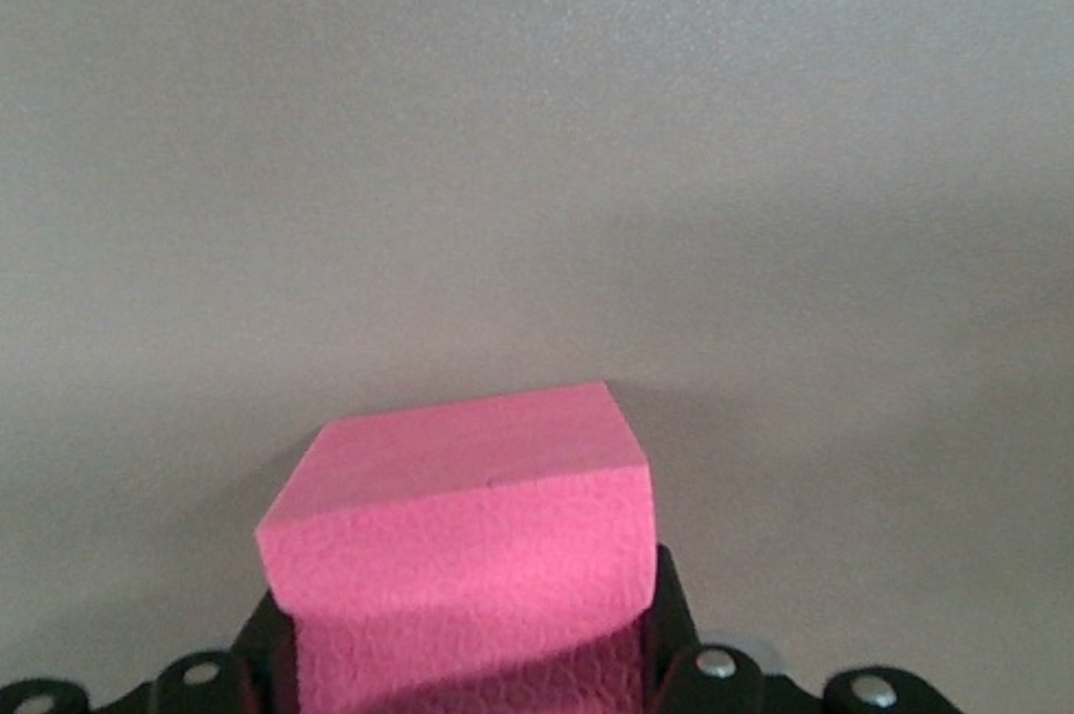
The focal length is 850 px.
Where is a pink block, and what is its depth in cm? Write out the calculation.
Location: (456, 553)
Edge pixels: (300, 629), (653, 577)
Span in the image = sqrt((653 - 300)**2 + (629 - 577)**2) = 357 px
Physical span ~ 5.6 cm
Distance = focal length * physical span / span in the image = 850 * 5.6 / 357 = 13.3 cm
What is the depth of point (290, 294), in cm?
18.1
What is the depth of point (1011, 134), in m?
0.19
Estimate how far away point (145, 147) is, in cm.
17.4
